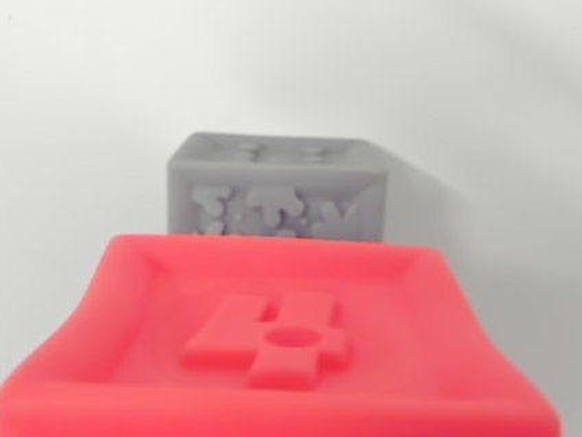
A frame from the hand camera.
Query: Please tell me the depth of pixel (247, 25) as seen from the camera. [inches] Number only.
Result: 8.4
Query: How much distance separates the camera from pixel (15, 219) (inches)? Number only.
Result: 9.0
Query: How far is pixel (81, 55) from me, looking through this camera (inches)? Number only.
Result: 8.5
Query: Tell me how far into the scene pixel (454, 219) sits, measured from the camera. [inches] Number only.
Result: 9.0
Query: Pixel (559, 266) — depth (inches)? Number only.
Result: 9.2
